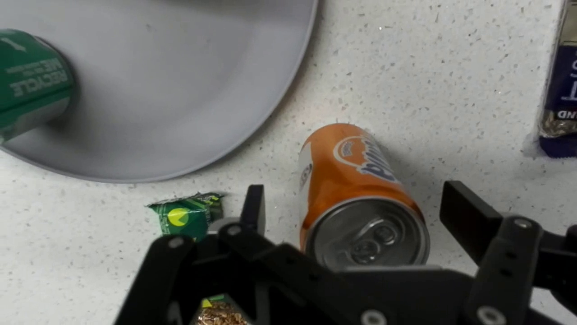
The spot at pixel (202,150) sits 0.224 m from the camera.
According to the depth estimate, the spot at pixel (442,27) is 0.204 m from the camera.
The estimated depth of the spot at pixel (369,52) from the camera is 0.210 m.
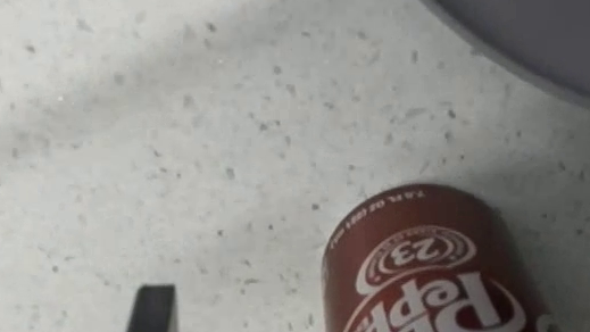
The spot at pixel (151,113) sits 0.232 m from the camera.
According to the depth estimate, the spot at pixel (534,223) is 0.249 m from the camera.
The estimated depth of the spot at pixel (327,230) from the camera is 0.248 m.
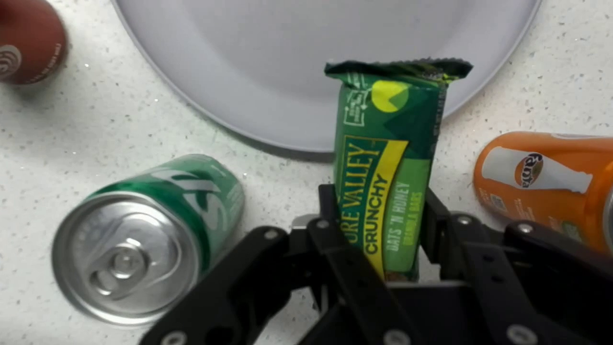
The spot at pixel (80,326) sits 0.240 m from the camera.
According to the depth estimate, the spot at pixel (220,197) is 0.175 m from the camera.
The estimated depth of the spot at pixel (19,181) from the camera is 0.226 m.
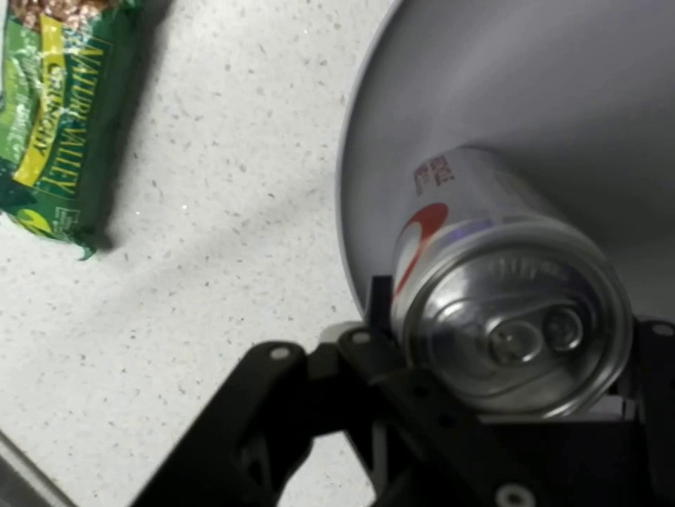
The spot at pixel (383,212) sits 0.219 m from the camera.
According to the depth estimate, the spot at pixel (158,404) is 0.283 m from the camera.
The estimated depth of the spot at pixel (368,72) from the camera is 0.192 m.
